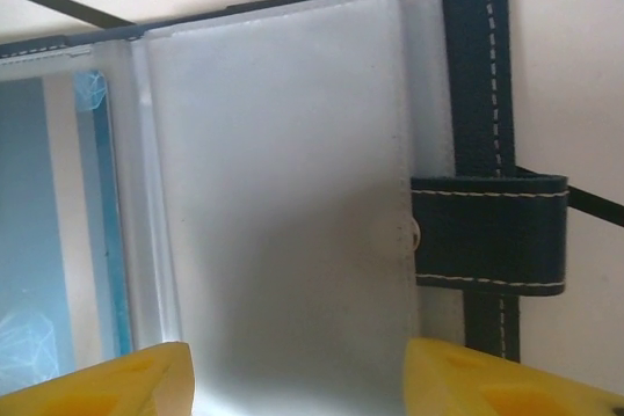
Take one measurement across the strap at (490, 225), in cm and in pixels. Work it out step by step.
True span ~ 2.1 cm
Opposite edges: (490, 179), (490, 291)
Span in the image = 291 - 179 = 112 px
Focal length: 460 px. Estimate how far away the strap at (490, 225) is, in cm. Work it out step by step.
Distance from the camera = focal length * true span / span in the image = 460 * 2.1 / 112 = 8.6 cm
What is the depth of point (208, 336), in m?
0.108
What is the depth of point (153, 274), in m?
0.111
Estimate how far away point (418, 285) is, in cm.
9.1
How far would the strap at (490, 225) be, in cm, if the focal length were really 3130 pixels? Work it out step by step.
Distance from the camera = focal length * true span / span in the image = 3130 * 2.1 / 112 = 58.7 cm
